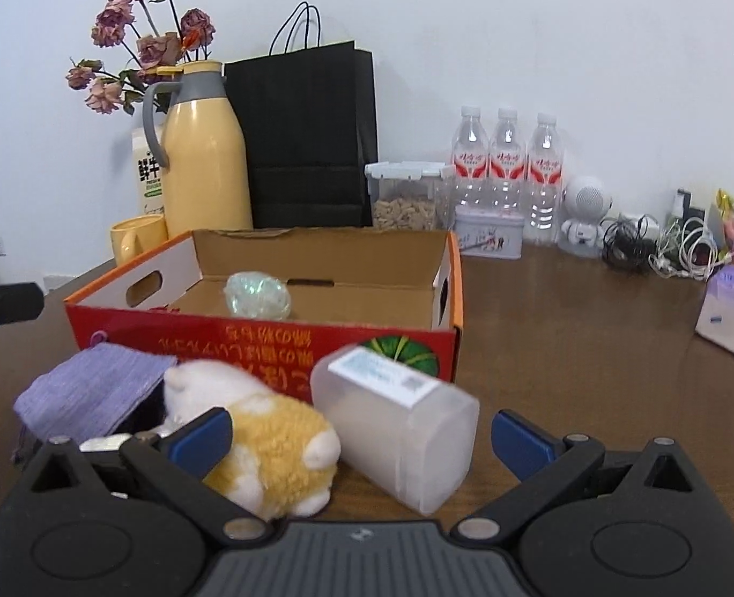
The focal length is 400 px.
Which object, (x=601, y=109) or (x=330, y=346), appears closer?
(x=330, y=346)

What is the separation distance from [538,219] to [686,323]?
1.027ft

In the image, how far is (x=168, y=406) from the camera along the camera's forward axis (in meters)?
0.206

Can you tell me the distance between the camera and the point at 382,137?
0.676m

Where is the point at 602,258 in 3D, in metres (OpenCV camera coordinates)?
(0.394, -0.071, 0.584)

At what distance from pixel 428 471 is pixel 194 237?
1.417 ft

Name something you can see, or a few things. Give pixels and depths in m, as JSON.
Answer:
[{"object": "frosted plastic container", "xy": [395, 427], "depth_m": 0.175}]

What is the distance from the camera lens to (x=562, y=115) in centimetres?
57.3

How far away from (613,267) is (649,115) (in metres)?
0.300

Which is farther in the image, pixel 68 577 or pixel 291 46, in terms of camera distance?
pixel 291 46

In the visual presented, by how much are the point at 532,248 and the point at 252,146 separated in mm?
503

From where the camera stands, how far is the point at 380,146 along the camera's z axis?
27.00 inches

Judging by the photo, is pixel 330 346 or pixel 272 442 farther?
pixel 330 346

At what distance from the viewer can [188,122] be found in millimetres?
497

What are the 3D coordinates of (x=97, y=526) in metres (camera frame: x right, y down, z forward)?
(-0.044, 0.036, 0.046)

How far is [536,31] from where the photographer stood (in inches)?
20.60

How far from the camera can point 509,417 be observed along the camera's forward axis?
12.2cm

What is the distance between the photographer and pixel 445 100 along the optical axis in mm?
620
